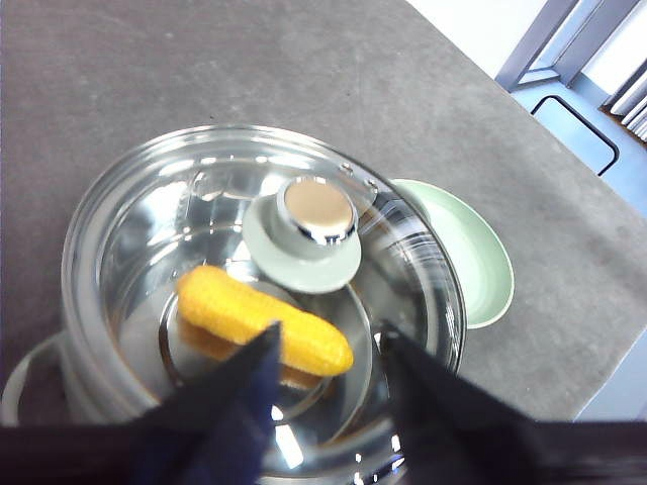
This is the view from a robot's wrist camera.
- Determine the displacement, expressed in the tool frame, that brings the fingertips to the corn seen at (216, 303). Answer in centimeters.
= 7.4 to the left / 7.0 down / 15.2 forward
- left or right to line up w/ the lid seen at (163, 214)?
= left
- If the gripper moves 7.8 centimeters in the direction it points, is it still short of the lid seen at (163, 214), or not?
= Yep.
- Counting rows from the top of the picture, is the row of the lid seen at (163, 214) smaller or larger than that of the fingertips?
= Smaller.
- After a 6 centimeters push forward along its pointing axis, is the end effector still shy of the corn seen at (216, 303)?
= Yep.
